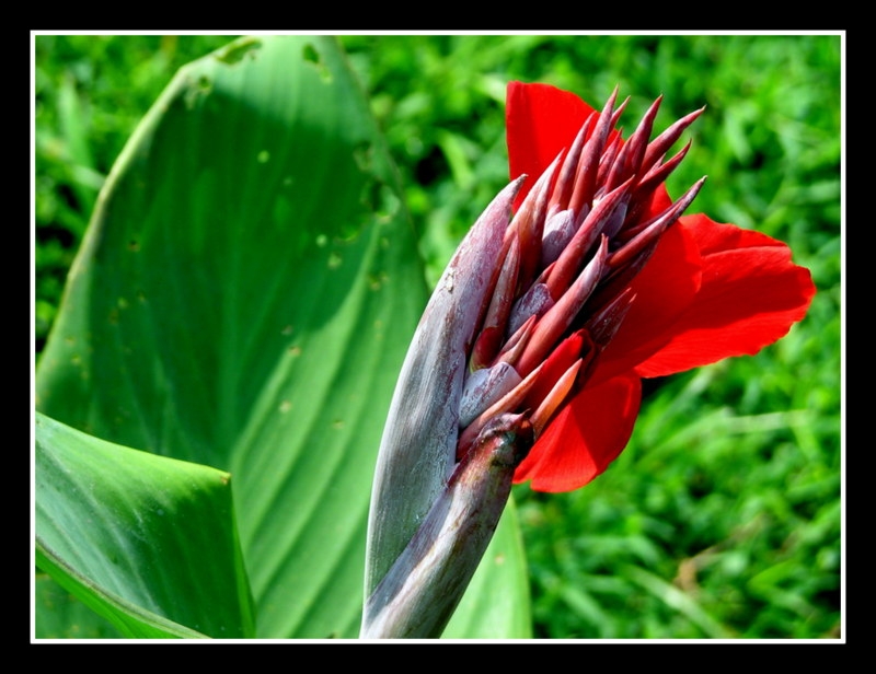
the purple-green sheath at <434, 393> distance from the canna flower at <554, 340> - 1.3 inches.
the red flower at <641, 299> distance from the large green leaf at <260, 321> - 8.9 inches.
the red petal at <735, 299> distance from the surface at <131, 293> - 10.2 inches.
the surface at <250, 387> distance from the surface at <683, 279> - 9.2 inches.
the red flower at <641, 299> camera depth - 14.7 inches.
